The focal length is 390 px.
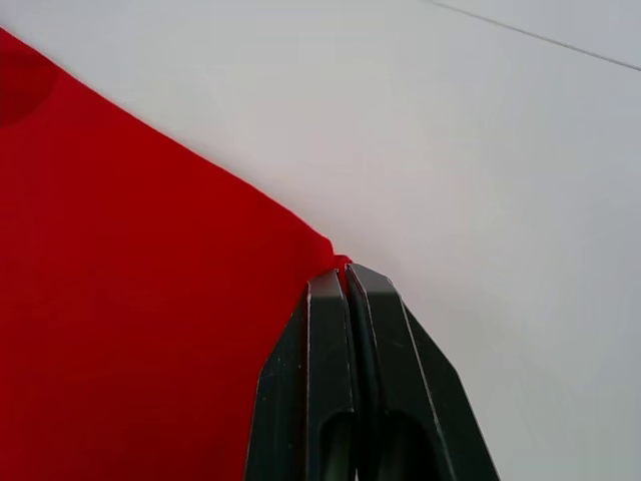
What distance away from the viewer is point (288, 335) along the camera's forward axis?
6.9 cm

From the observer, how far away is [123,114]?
15.8 cm

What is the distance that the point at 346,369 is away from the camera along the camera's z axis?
6.0 cm

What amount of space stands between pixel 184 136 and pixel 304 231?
6.9cm

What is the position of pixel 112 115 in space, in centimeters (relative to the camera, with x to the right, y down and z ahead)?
(-8.5, -4.9, 15.7)

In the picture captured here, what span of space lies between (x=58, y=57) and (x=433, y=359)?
21.9 centimetres

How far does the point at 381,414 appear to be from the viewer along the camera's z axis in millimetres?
56

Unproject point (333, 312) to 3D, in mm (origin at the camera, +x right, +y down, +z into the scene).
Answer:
(2, 13, 70)

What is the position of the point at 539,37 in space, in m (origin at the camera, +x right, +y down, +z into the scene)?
(0.096, -0.089, 0.172)

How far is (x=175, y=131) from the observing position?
15.4 cm

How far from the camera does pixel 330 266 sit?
4.48 inches

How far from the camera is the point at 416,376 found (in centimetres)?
5.9

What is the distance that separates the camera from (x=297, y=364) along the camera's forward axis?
0.063 metres

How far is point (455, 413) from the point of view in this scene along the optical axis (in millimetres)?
56

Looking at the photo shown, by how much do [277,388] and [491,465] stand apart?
3.1cm
